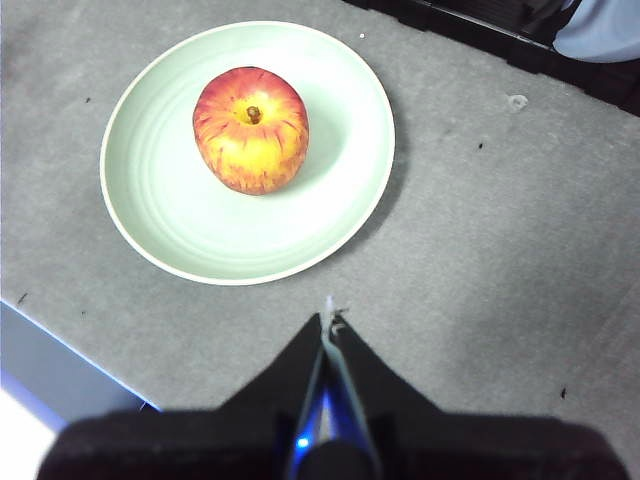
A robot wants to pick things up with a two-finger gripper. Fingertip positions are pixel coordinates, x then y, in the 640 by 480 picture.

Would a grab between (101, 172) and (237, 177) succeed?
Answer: No

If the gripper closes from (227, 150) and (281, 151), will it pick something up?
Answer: No

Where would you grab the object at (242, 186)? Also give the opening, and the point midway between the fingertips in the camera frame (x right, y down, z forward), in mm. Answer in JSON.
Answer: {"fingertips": [[188, 164], [322, 112]], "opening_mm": 90, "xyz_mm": [-45, -63, 283]}

